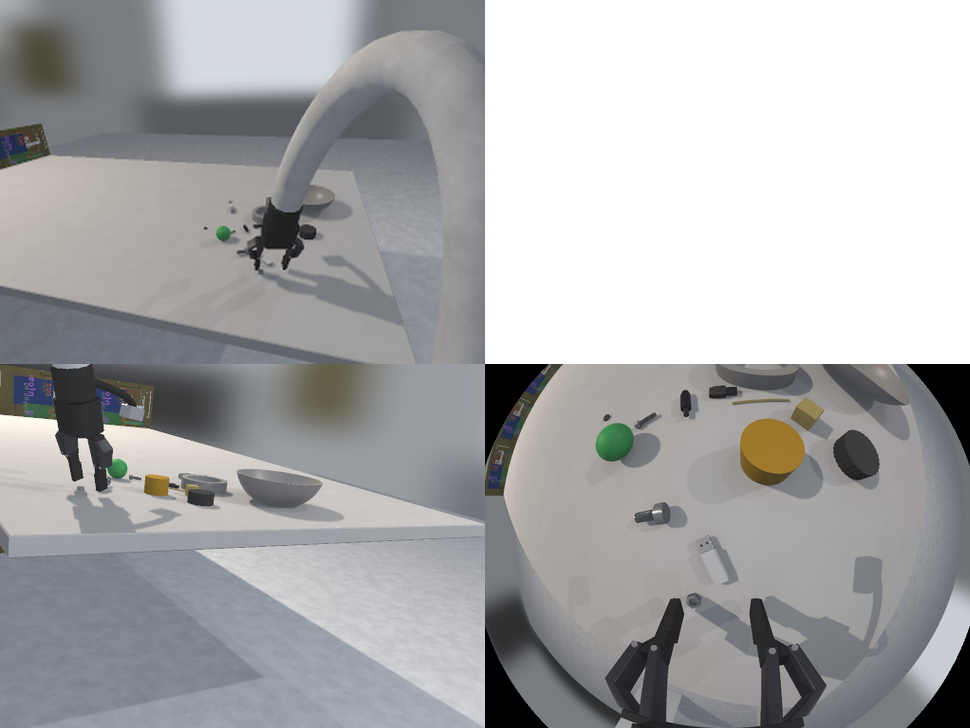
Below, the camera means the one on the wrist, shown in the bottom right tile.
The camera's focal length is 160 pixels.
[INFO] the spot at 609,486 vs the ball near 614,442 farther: spot at 609,486
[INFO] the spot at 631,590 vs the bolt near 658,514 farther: spot at 631,590
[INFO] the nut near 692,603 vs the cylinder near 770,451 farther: nut
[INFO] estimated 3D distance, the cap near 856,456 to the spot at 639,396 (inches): 10.4
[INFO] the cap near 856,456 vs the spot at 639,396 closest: cap near 856,456
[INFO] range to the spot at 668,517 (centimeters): 13.2
